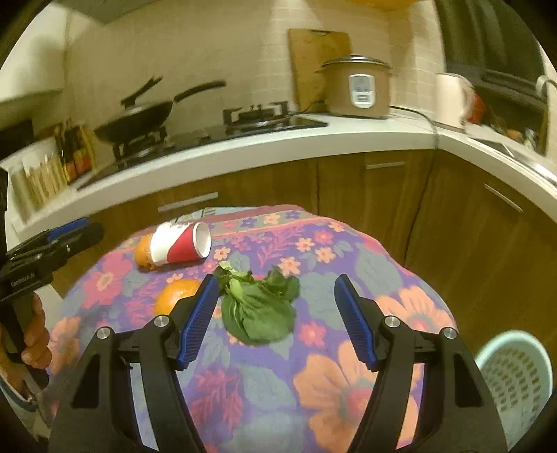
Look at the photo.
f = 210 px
As far as I can tell, pixel x=368, y=238 is 11.8 inches from the camera.
Pixel x=238, y=324 and pixel x=220, y=315 sit about 1.1 inches from each other.
Looking through the camera, pixel x=409, y=140 is about 18.3 inches away.
The scene depth at pixel x=441, y=205 is 22.2 inches.
Pixel x=441, y=205 and pixel x=409, y=140 are 10.7 inches apart.
The real-world distance between pixel x=119, y=279 and pixel x=221, y=232 is approximately 7.9 inches.
Pixel x=119, y=279 sits 11.0 inches from the camera.
Of pixel x=221, y=232 and pixel x=238, y=324, nearest the camera position is pixel x=238, y=324.
